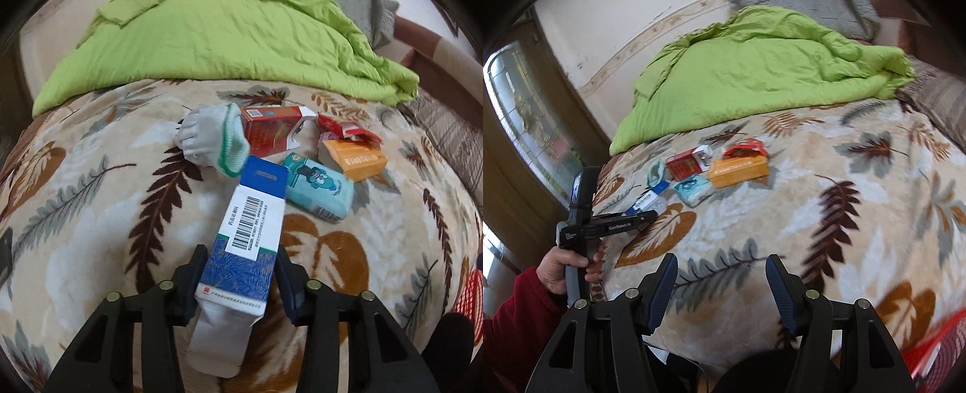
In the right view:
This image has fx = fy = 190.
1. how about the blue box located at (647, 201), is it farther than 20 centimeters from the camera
Yes
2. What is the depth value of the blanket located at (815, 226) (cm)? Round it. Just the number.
19
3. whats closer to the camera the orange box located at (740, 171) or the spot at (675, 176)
orange box located at (740, 171)
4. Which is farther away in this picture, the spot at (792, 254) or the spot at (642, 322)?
spot at (792, 254)
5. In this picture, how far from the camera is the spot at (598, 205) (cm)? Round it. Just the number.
51
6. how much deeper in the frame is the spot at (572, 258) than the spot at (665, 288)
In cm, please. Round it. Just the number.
9
